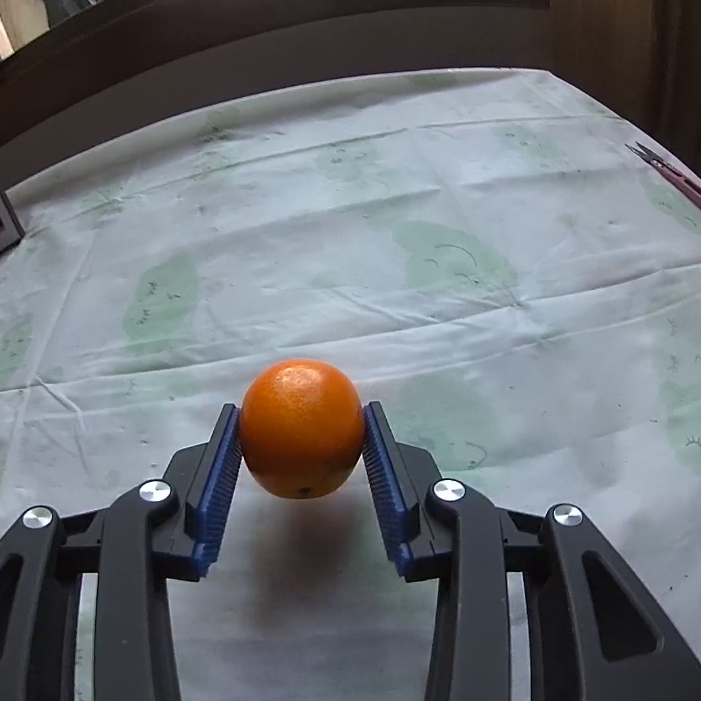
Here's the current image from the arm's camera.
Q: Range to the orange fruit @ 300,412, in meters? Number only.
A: 0.102
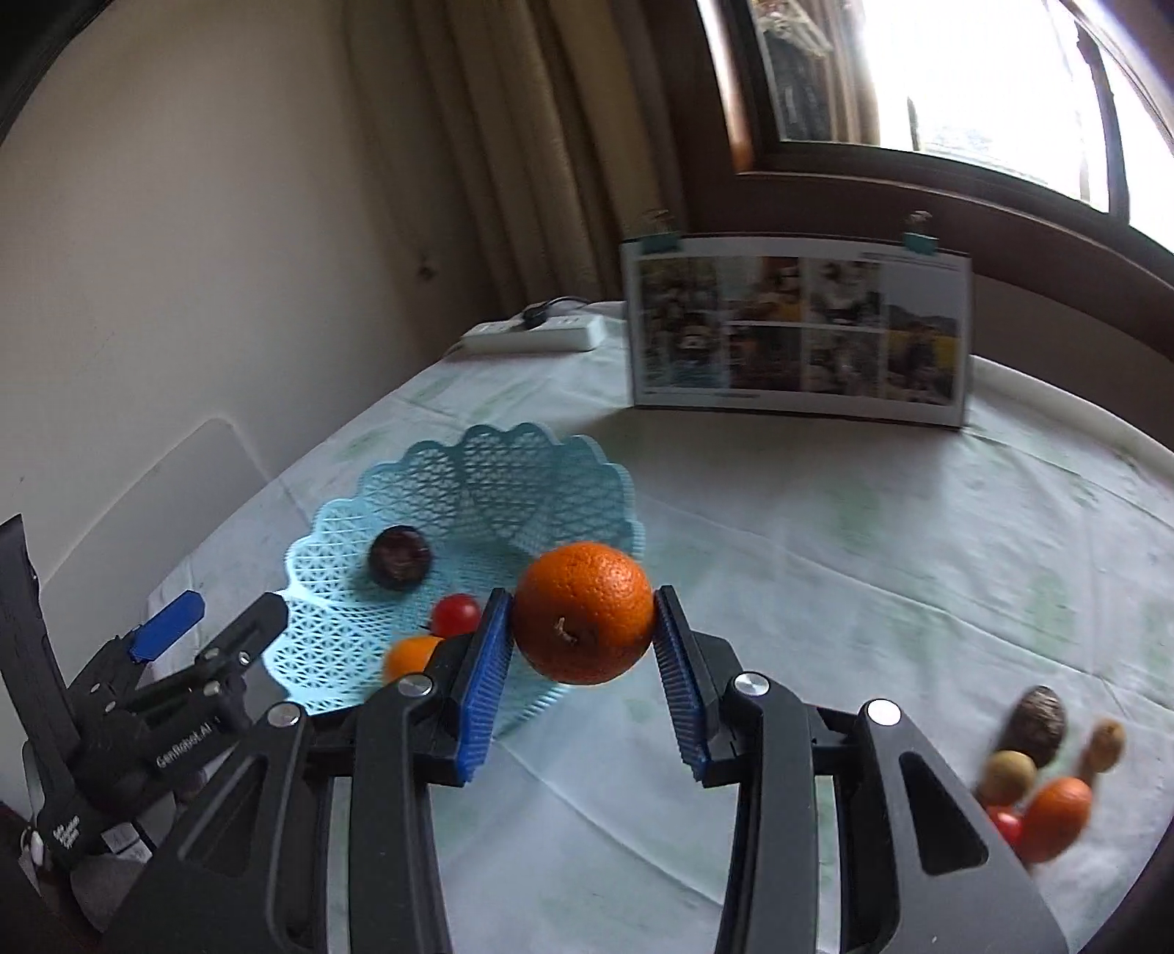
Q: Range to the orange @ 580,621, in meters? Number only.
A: 0.103
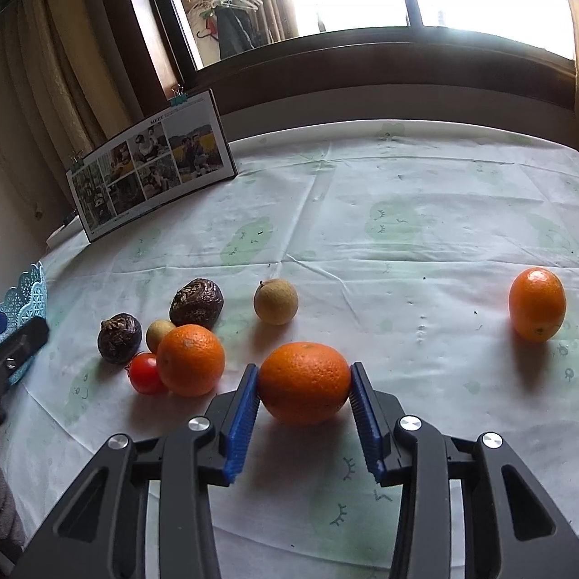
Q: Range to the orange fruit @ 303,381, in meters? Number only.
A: 0.103
